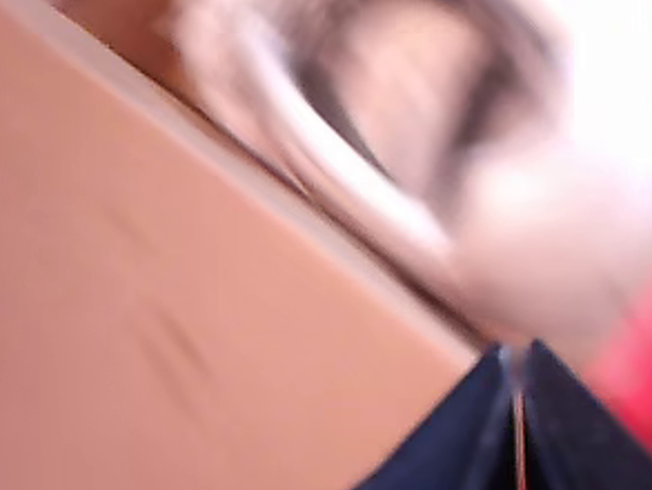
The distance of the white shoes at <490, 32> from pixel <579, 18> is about 3 centimetres.
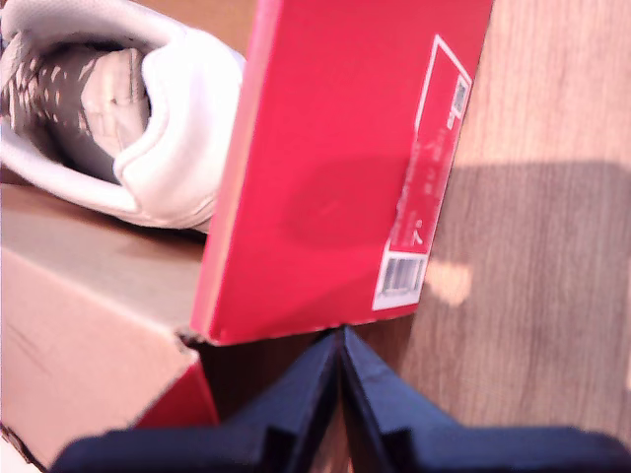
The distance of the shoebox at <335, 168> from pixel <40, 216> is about 14 centimetres.
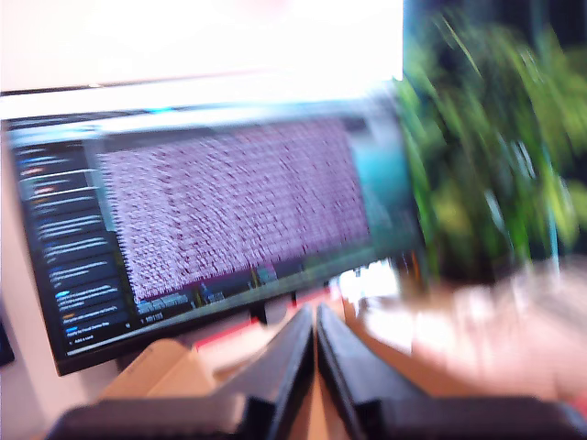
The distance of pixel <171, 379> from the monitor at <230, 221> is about 21 centimetres.
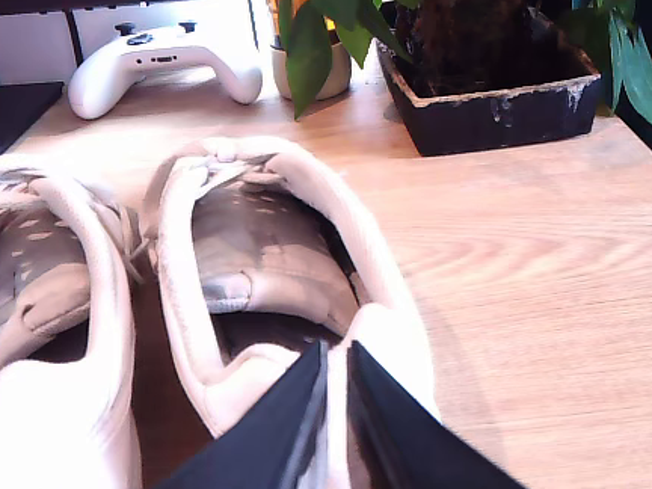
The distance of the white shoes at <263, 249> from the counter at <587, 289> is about 16 centimetres.
